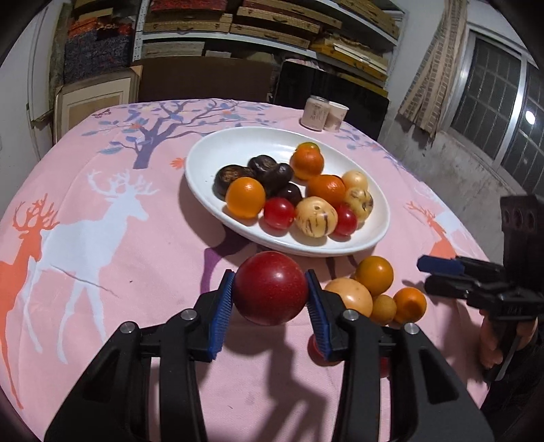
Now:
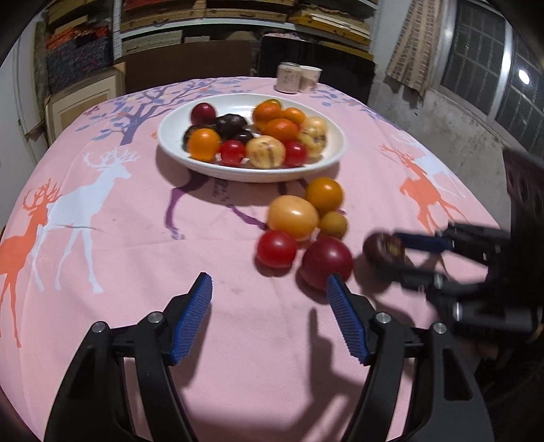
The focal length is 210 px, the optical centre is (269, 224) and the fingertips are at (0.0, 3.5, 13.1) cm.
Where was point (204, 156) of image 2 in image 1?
[246, 213]
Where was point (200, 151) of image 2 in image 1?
[242, 206]
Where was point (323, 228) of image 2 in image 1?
[376, 315]
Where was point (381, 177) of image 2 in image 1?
[412, 243]
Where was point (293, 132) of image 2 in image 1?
[342, 193]
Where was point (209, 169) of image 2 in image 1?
[252, 233]
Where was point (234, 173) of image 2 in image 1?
[283, 243]
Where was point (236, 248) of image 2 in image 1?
[288, 339]
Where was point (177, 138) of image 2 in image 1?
[206, 176]
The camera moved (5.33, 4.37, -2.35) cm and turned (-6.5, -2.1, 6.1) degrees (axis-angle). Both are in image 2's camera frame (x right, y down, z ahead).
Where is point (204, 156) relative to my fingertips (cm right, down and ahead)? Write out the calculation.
In image 1: (246, 213)
Lens distortion: too large to triangulate
Estimated depth ≈ 20.8 cm
Right of the camera ≈ -6.9 cm
Down from the camera ≈ -7.3 cm
Offset = (right, down, depth) - fingertips = (-6.9, -7.3, 20.8) - (0.0, 3.5, 13.1) = (-6.9, -10.8, 7.7) cm
Between the fingers? no
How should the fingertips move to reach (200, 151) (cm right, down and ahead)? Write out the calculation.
In image 1: (242, 206)
Lens distortion: too large to triangulate
Estimated depth ≈ 20.3 cm
Right of the camera ≈ -7.2 cm
Down from the camera ≈ -7.7 cm
Offset = (right, down, depth) - fingertips = (-7.2, -7.7, 20.3) - (0.0, 3.5, 13.1) = (-7.2, -11.2, 7.2) cm
Between the fingers? no
